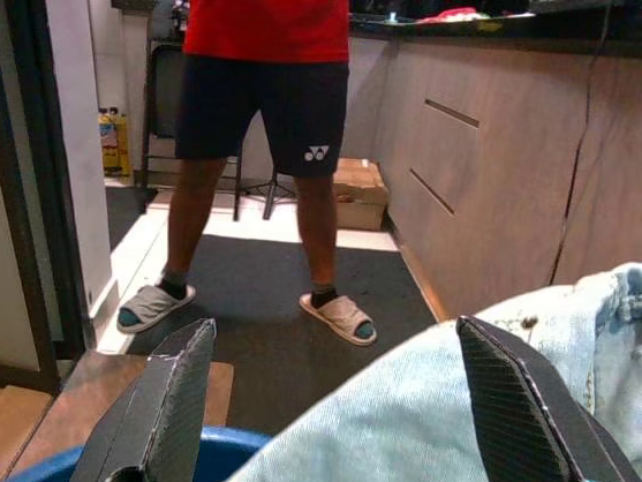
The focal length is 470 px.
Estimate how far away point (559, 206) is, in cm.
91.9
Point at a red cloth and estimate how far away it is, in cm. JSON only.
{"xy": [285, 31], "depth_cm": 98.4}
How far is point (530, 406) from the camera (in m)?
0.079
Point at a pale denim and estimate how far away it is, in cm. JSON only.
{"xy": [377, 472], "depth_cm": 19.6}
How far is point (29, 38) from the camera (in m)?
0.832
